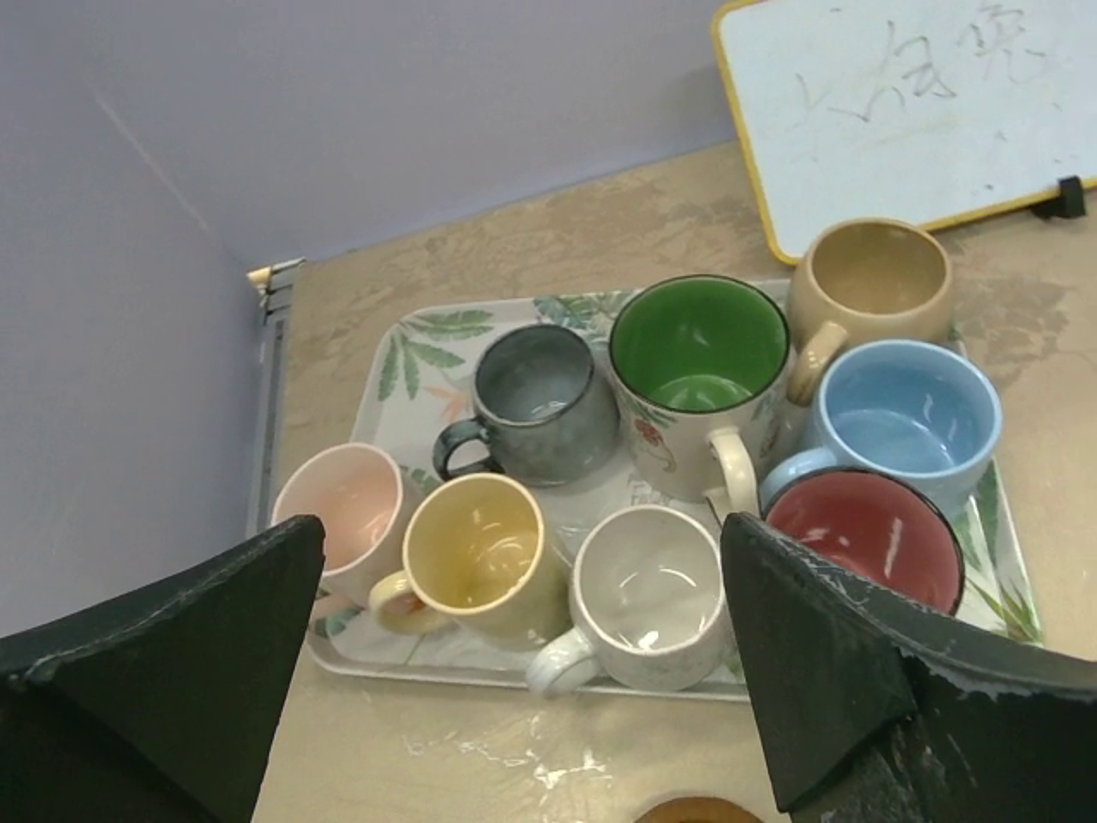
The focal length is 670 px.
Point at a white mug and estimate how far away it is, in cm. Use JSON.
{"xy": [648, 604], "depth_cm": 41.5}
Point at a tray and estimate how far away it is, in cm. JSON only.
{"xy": [417, 386], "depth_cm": 55.8}
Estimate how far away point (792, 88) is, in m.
0.510
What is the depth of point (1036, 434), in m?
0.428
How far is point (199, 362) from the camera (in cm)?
57.8
